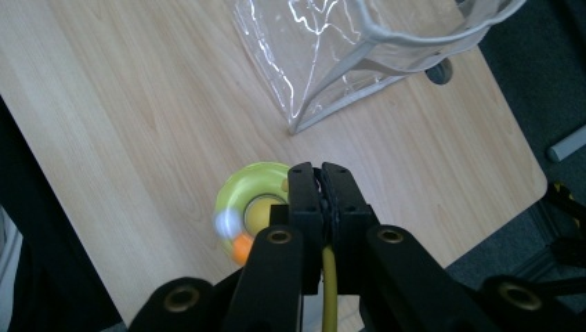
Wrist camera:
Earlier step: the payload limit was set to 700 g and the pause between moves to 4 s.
What distance separates the spot at [329, 291] from the camera? Answer: around 0.073 meters
In this picture, how far from the camera is the spot at pixel [438, 155]? Answer: around 0.430 meters
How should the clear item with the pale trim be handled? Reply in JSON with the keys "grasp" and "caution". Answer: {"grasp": "pinch it by the pale edging", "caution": "move gently, as the clear sides look flexible and may crease"}
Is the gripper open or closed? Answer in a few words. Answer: Closed, or nearly so.
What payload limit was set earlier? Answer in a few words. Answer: 700 g
What is the direct line distance between the spot at pixel [18, 186] and the spot at [329, 291]? Answer: around 0.453 meters
Out of the spot at pixel [536, 206] and the spot at pixel [67, 96], which is closer in? Answer: the spot at pixel [67, 96]
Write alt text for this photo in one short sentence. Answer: A black gripper reaches over a wooden-topped table holding a green dish of balls and a clear plastic bag.
